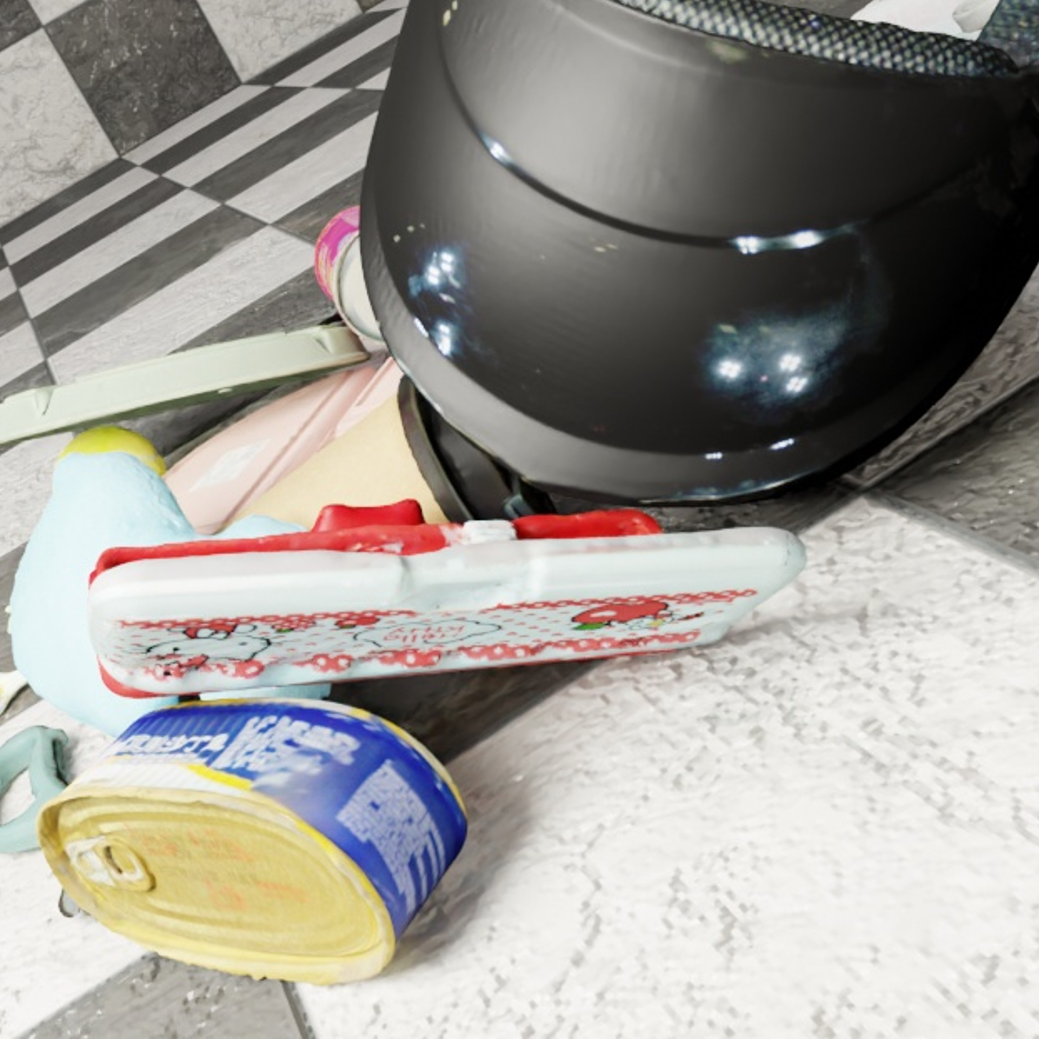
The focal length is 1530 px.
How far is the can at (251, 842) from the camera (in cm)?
47.0
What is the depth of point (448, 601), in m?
0.444
